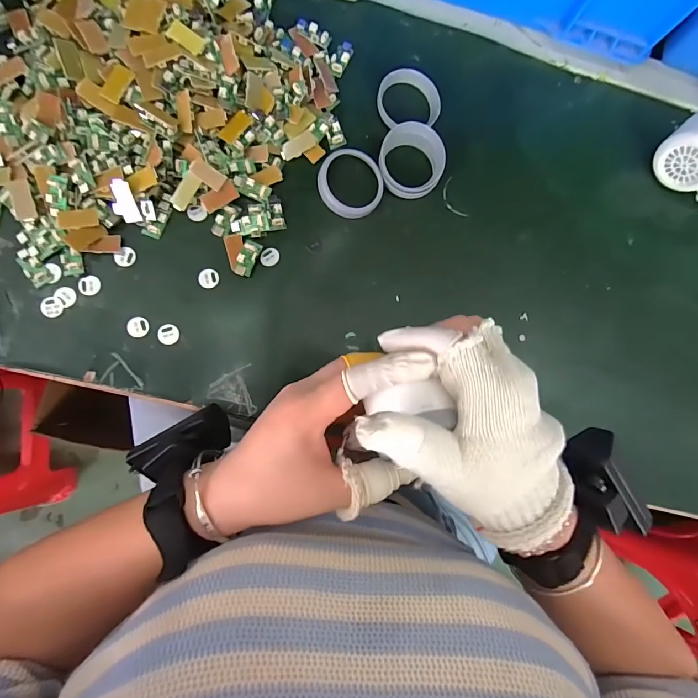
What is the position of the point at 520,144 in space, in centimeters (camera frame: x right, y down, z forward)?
(17.5, -20.8, 39.6)

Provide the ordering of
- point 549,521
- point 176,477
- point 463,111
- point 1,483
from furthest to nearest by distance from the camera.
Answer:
point 1,483
point 463,111
point 176,477
point 549,521

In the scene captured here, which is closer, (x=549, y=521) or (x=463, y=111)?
(x=549, y=521)

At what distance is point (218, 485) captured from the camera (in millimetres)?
228

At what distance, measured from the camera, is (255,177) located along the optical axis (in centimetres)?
34.4

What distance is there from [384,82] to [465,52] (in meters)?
0.097

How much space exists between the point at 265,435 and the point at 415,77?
351 mm

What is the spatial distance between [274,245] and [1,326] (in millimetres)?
226

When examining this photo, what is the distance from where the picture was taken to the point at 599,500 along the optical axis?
0.793ft

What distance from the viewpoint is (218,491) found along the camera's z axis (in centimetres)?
22.6

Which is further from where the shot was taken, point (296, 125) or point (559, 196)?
point (559, 196)

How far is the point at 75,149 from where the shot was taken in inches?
12.47

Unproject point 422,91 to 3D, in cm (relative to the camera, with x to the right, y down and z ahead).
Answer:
(6.9, -24.4, 36.8)

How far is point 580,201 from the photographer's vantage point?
1.279ft

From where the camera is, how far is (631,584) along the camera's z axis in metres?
0.266

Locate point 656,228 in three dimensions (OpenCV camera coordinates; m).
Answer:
(0.319, -0.125, 0.402)

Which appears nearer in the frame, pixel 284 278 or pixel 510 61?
pixel 284 278

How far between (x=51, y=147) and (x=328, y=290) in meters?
0.249

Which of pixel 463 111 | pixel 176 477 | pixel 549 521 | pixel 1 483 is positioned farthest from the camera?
pixel 1 483

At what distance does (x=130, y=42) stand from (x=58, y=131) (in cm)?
9.6

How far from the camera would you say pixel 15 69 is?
0.334 metres

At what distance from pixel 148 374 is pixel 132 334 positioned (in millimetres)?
35

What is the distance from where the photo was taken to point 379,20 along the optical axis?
0.375m
